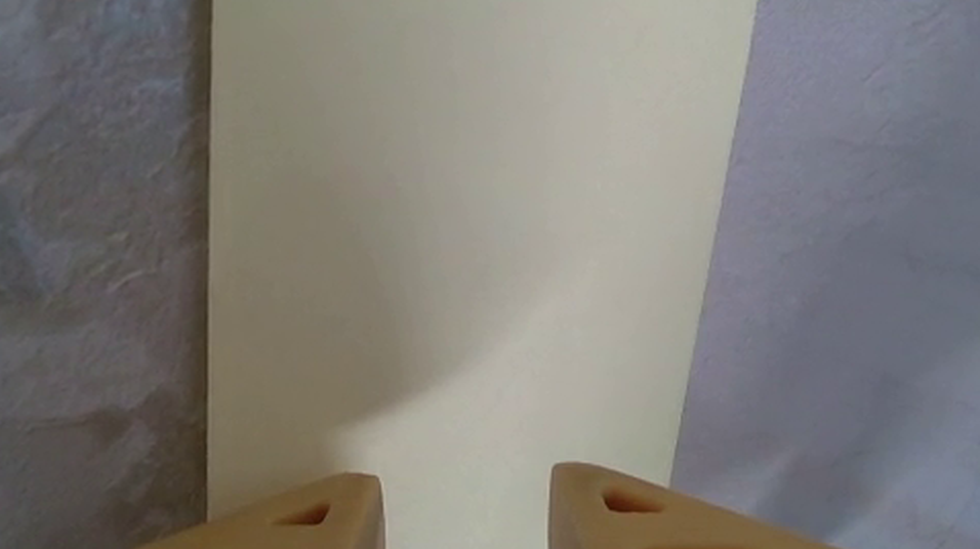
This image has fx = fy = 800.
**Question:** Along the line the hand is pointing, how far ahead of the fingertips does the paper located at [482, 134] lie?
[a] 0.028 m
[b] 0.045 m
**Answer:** a

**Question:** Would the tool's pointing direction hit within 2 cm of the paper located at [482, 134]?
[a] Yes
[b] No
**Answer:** b

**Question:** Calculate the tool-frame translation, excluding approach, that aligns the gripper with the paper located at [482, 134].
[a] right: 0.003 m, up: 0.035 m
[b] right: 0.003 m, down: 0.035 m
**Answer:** a

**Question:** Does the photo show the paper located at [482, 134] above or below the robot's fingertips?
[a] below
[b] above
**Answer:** b

